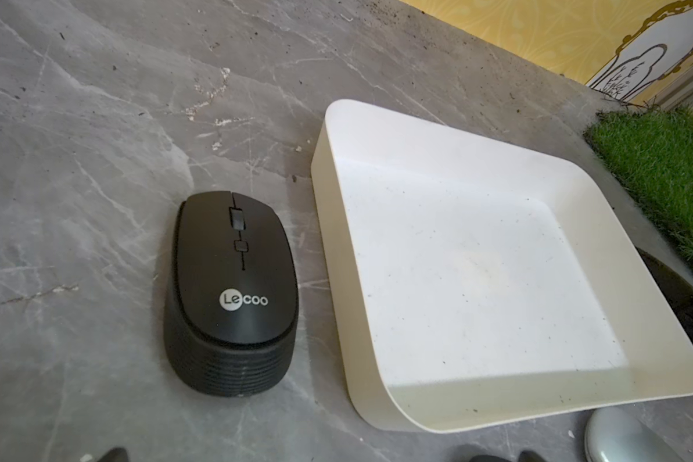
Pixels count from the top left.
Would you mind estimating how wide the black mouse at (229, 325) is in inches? 2.2 inches
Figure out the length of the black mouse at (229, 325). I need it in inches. 3.8 inches
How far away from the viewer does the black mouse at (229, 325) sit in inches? 6.2 inches
